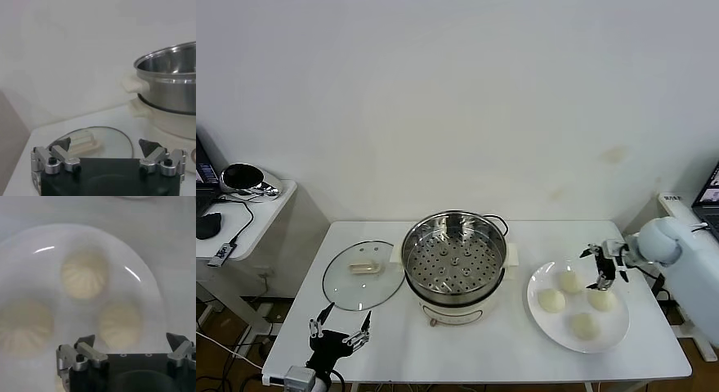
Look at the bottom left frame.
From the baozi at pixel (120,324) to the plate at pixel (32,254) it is 19.2cm.
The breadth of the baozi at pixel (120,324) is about 8.5cm.
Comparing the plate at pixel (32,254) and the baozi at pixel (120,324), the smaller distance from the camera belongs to the plate.
